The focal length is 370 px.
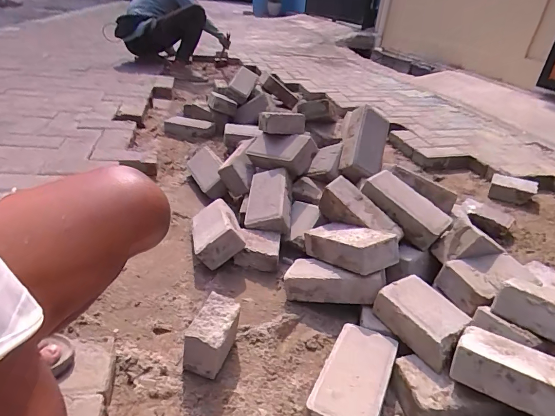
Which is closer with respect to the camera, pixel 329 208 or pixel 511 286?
pixel 511 286

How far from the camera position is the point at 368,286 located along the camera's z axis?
29.43 inches

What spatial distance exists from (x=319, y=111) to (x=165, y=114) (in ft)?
3.133

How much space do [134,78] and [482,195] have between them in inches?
71.23

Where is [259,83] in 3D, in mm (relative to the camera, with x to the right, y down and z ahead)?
(-83, -585, 1726)

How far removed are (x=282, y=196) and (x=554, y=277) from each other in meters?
0.662

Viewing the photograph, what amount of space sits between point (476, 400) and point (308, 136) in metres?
0.734

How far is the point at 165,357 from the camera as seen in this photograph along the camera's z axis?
2.188 feet

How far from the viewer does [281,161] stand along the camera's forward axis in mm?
1054

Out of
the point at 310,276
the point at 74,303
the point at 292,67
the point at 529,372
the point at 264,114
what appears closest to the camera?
the point at 74,303

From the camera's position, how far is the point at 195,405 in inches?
23.62

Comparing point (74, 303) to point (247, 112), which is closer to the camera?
point (74, 303)

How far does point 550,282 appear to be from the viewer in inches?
32.42

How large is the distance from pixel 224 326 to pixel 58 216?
36.7 centimetres

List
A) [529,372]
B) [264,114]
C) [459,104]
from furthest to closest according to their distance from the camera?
[459,104] → [264,114] → [529,372]

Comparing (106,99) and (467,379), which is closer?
(467,379)

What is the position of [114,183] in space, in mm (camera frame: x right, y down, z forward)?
(-166, -25, 374)

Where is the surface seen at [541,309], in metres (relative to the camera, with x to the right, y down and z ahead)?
(0.451, 0.174, 0.630)

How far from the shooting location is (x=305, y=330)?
765mm

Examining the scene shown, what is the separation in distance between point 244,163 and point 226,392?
2.323 ft

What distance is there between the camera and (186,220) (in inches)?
41.74

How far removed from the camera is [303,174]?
1.113 metres

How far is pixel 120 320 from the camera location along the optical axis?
28.54 inches
